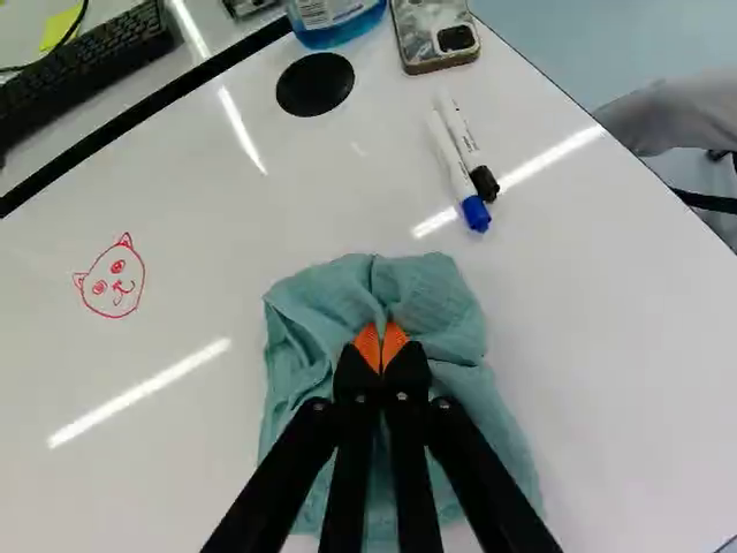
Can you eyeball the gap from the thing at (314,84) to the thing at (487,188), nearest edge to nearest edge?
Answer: around 96 mm
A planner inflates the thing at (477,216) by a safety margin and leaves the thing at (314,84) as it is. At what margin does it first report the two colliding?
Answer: around 101 mm
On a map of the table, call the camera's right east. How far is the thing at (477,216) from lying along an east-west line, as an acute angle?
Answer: around 73°
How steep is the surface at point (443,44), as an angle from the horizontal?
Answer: around 1°
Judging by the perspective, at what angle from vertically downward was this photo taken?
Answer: around 20°
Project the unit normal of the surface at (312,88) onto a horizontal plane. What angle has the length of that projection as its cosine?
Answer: around 89°
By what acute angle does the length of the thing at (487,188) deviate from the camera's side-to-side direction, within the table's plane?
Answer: around 74°
